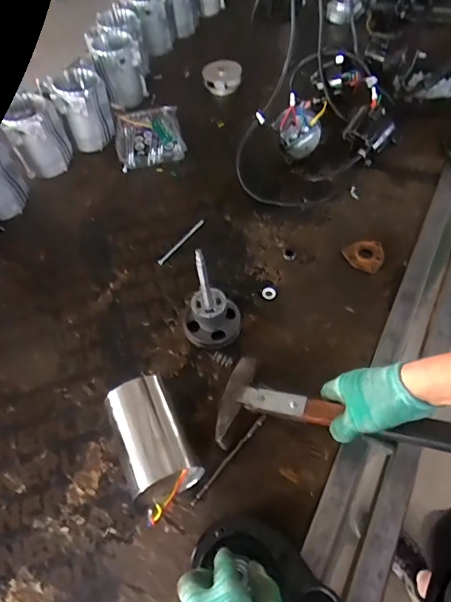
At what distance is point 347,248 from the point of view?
753 mm

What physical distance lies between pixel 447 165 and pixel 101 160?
70.8 cm

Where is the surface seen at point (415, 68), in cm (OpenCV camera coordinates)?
(43.4, -53.0, 99.0)

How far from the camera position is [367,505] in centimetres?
118.6

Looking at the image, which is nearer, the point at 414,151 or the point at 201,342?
the point at 201,342

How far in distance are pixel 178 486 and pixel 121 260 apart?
405 mm

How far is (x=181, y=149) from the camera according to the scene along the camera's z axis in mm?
918

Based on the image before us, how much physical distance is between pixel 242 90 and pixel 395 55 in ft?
1.203

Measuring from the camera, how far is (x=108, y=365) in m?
0.672

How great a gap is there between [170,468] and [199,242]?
43.2cm

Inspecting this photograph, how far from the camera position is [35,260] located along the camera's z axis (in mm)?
811

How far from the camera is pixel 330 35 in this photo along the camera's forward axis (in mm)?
1211

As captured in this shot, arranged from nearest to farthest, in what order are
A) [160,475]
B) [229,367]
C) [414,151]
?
[160,475], [229,367], [414,151]

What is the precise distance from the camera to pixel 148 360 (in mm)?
674

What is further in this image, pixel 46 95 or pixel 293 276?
pixel 46 95

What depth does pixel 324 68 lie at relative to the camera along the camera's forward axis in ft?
3.093

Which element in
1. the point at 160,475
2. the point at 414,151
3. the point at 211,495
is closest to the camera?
the point at 160,475

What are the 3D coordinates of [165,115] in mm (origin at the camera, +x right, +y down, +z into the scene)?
(-139, -426, 998)

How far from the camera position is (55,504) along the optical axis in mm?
563

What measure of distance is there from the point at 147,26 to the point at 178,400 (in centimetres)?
100.2

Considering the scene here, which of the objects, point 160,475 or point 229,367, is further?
point 229,367

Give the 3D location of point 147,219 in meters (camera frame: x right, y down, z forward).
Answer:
(-0.154, -0.161, 0.858)

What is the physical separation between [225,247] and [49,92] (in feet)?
1.564
